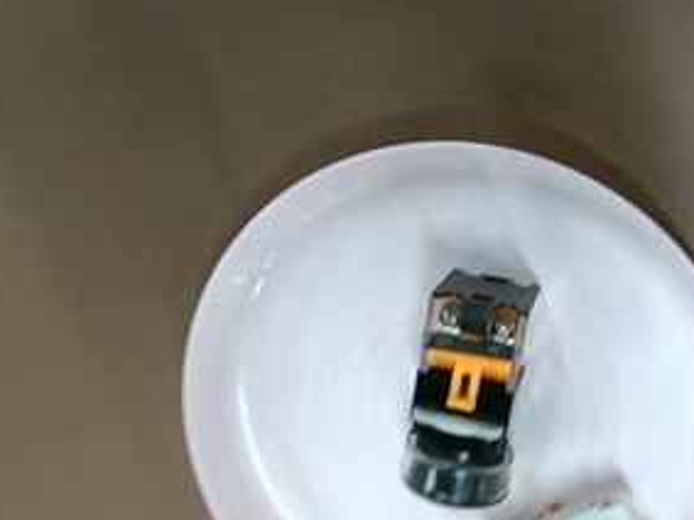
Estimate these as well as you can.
Q1. From where the camera is, is the surface at (64, 518) the more distant one compared to the surface at (339, 182)? Reply YES or NO.
A1. YES

